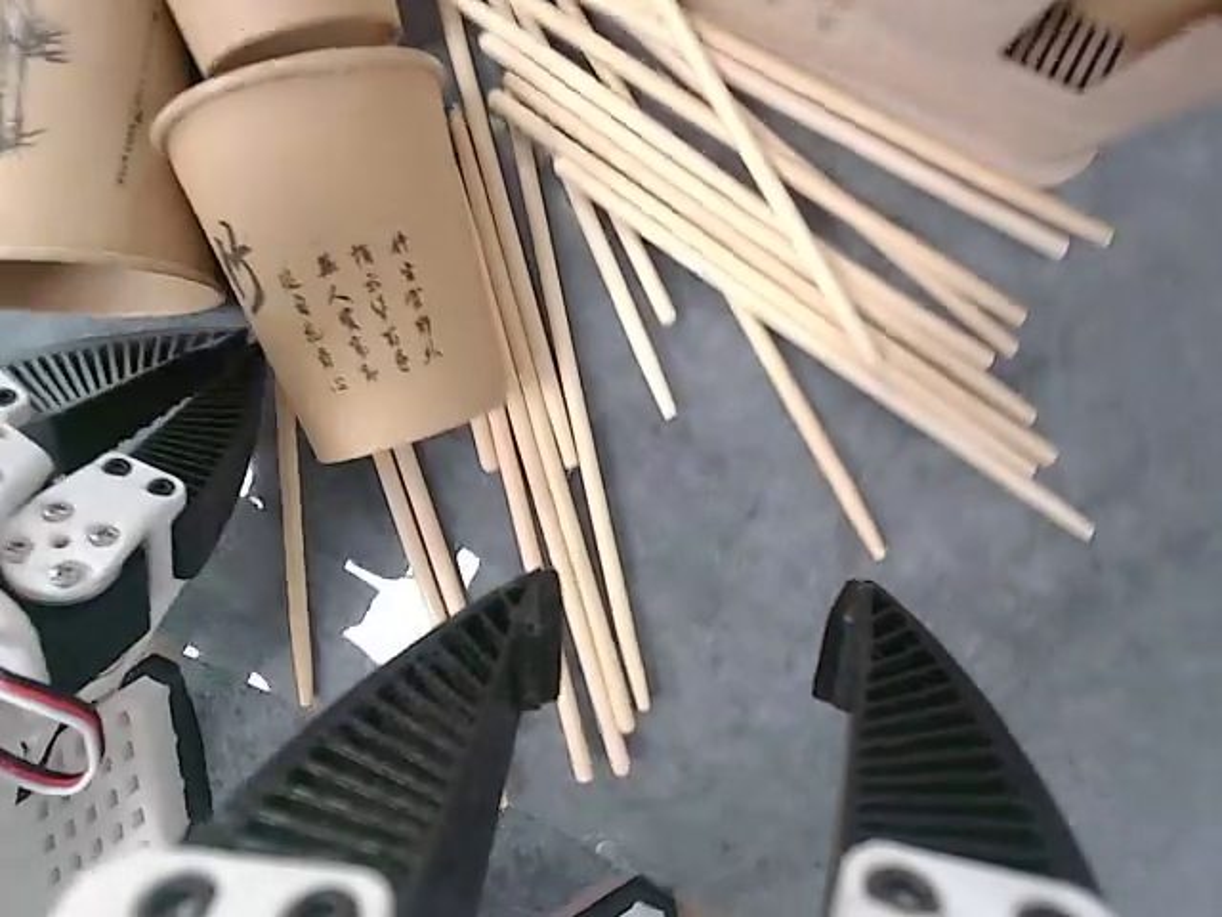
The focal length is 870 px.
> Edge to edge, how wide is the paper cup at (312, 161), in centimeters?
about 6.0 cm
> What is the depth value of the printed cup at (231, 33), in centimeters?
about 21.0 cm
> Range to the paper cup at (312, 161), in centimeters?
about 19.7 cm
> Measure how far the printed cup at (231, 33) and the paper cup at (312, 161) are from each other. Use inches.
about 1.8 in
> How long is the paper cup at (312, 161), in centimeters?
about 9.1 cm
